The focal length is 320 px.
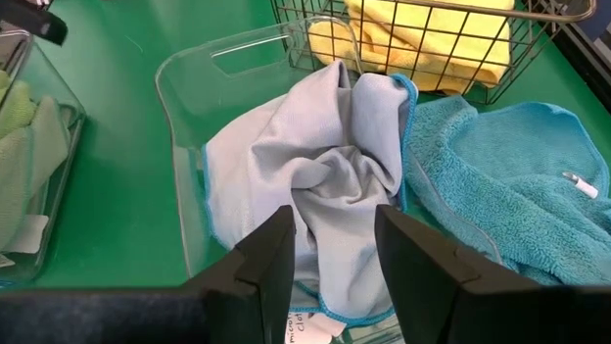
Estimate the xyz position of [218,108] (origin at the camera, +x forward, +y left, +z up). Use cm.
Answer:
(37.7, 10.3, 7.5)

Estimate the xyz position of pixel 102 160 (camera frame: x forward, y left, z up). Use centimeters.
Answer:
(35.1, 22.6, 1.3)

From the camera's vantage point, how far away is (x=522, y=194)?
0.872 feet

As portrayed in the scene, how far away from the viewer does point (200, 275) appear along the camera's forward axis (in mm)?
62

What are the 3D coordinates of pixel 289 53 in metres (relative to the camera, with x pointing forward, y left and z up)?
(0.408, 0.021, 0.152)

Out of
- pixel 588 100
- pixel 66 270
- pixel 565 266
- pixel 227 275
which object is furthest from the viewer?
pixel 588 100

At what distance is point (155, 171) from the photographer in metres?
0.340

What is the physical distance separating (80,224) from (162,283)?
113mm

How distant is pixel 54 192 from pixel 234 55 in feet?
0.858

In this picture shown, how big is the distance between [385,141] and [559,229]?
148mm

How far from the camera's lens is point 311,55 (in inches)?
15.69

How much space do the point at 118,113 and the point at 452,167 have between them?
1.242 ft

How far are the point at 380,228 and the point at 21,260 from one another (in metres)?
0.344

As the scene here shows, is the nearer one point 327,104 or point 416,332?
point 416,332

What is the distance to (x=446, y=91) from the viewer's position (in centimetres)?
35.7

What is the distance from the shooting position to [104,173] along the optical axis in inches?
13.45

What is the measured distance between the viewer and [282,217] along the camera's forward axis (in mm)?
93

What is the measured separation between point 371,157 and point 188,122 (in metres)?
0.223

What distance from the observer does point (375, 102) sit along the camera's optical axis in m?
0.228

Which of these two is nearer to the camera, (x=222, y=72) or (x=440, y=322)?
(x=440, y=322)

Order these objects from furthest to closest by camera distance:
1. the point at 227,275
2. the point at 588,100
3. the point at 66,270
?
1. the point at 588,100
2. the point at 66,270
3. the point at 227,275

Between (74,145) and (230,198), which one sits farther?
(74,145)

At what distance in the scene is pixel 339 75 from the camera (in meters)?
0.280
